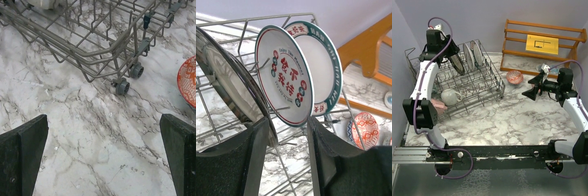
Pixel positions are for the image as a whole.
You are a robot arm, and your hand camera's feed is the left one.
A string stretched from the spot at pixel 30,162 to the spot at pixel 118,124 would measure 26 cm.
A string stretched from the spot at pixel 163,17 to the spot at pixel 83,114 would measure 30 cm.
A string stretched from the spot at pixel 133,125 to the spot at pixel 4,41 would measure 42 cm.
